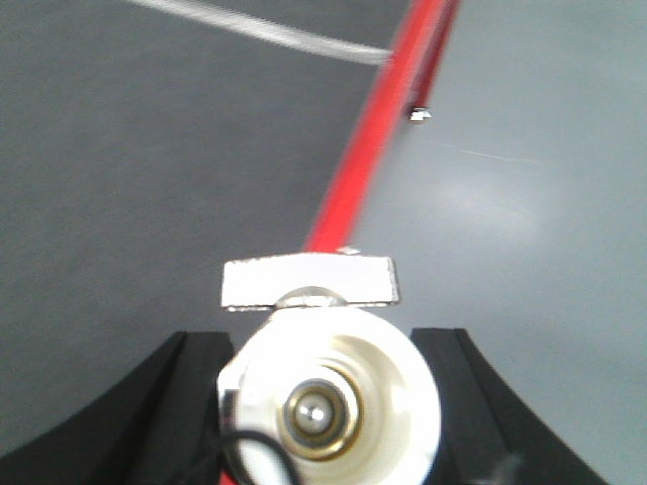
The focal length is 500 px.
In the depth comparison of the valve seen at x=329, y=399 and the spot at pixel x=637, y=142, the closer one is the valve seen at x=329, y=399.
The estimated depth of the spot at pixel x=516, y=142 from the camera is 1529 mm.
Of the two, the spot at pixel x=552, y=167 and the spot at pixel x=172, y=220, the one nearest the camera is the spot at pixel x=172, y=220.
Checking the spot at pixel x=116, y=307 against the spot at pixel x=583, y=96, the one with less depth is the spot at pixel x=116, y=307.
